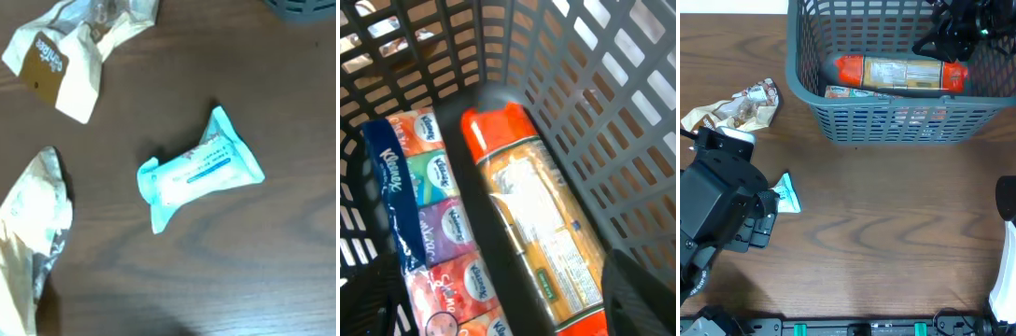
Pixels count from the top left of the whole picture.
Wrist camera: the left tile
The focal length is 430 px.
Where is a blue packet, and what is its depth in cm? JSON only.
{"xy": [200, 170], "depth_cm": 41.4}
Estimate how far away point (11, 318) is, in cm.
41.2
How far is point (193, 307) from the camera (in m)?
0.433
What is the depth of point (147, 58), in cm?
49.9
